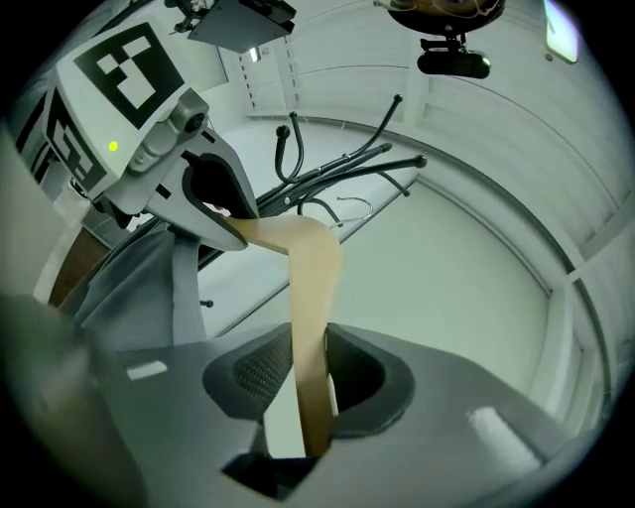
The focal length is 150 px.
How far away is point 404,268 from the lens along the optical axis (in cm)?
69.4

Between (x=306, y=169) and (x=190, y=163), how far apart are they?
45.15 inches

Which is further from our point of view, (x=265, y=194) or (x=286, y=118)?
(x=286, y=118)

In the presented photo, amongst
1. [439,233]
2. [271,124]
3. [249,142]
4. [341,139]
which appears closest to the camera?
[439,233]

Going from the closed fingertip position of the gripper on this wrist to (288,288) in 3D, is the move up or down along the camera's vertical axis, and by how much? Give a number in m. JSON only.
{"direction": "down", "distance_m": 0.124}

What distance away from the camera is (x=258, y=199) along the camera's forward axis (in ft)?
0.893

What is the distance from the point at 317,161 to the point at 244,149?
3.914 ft

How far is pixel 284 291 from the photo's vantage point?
0.688 metres

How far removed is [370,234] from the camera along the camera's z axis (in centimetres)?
81.3

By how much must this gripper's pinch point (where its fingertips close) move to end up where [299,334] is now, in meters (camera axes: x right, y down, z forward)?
(-0.006, 0.006, -0.009)

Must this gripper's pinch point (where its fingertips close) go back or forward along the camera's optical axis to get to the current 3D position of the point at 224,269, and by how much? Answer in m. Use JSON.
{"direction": "forward", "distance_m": 0.408}

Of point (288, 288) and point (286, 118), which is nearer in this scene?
point (288, 288)

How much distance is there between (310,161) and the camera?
3.758ft

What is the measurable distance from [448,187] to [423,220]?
1.618 ft

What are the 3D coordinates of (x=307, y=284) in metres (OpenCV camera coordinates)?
(-0.008, 0.026, 0.113)

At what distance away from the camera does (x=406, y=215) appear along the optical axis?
0.871 meters

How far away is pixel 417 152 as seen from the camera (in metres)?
1.026

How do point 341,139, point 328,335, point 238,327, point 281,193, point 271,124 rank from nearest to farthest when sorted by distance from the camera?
point 328,335, point 281,193, point 238,327, point 341,139, point 271,124

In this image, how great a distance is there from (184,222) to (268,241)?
0.072m

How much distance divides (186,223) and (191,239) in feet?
0.059

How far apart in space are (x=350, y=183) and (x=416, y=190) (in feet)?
1.885

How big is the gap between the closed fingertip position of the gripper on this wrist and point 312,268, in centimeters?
4.1

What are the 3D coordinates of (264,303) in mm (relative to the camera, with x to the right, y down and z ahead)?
(-250, 249, 674)

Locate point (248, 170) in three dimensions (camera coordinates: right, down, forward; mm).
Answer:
(-650, -770, 1259)

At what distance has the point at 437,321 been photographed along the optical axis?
0.541 m

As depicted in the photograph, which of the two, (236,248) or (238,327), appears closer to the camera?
(236,248)

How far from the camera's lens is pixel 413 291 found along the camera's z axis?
0.630 m
